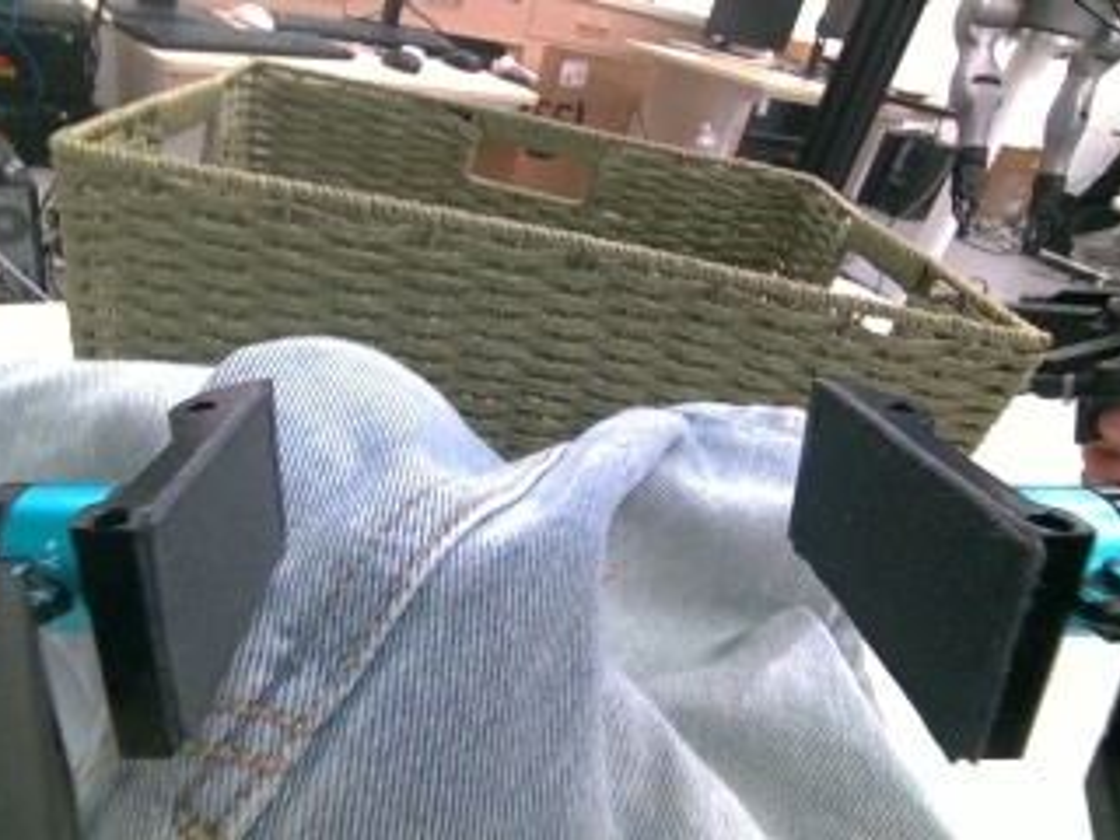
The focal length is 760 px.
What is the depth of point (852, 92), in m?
1.420
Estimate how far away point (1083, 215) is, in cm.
256.8
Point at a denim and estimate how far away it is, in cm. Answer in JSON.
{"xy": [551, 656], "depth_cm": 10.5}
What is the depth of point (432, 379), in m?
0.309
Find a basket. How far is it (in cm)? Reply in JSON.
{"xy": [638, 295], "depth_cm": 28.8}
